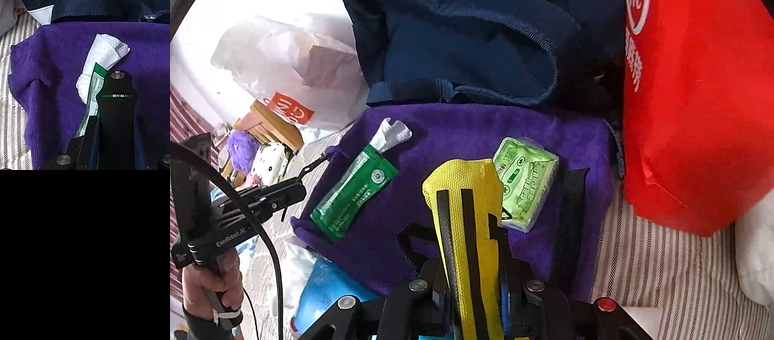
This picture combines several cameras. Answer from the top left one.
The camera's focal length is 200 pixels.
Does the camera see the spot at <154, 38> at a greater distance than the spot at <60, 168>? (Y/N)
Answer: Y
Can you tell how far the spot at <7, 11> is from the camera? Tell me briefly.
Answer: 26.9 cm.
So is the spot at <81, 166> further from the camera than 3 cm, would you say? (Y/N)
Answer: Y
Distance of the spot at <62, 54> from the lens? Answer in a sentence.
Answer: Its depth is about 24.3 cm.
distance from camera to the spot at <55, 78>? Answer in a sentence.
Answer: Its depth is about 23.0 cm.
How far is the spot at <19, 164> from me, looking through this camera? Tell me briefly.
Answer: Roughly 18.7 cm from the viewpoint.
